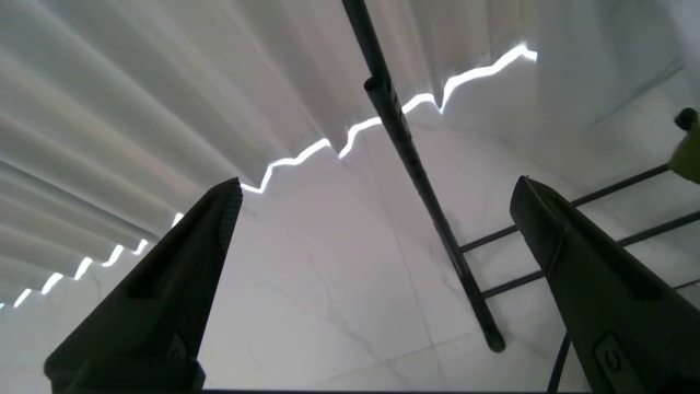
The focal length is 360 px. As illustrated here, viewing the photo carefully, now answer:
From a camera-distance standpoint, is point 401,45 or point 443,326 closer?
point 443,326

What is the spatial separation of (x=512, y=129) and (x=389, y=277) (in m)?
0.64

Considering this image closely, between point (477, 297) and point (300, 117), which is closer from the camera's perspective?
point (477, 297)

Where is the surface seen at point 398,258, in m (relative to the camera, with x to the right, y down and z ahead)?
(0.158, 0.189, 1.123)

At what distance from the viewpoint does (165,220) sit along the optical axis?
155.1cm

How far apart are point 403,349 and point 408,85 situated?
0.92 m

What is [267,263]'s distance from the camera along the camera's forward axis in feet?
4.34

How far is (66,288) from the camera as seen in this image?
1.69 metres

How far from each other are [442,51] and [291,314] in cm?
104.3

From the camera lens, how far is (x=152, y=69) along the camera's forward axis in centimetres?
105.5

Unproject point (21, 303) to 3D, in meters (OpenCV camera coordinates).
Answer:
(-1.630, 0.522, 1.754)

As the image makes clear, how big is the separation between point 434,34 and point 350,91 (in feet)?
1.14

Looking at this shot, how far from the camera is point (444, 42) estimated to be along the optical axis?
1221 mm

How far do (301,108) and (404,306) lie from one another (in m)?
0.75

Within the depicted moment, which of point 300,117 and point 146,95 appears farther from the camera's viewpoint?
point 300,117

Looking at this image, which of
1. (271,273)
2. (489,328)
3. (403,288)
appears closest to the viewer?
(489,328)

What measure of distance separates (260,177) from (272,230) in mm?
252

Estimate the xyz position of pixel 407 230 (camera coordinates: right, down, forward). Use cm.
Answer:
(19.2, 10.3, 116.1)

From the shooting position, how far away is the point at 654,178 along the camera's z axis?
3.073 feet

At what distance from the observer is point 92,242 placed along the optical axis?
5.071 feet

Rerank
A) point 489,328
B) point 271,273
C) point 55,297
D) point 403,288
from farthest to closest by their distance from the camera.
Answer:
point 55,297 > point 271,273 > point 403,288 > point 489,328

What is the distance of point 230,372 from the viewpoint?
1152mm

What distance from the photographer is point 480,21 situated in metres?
1.18
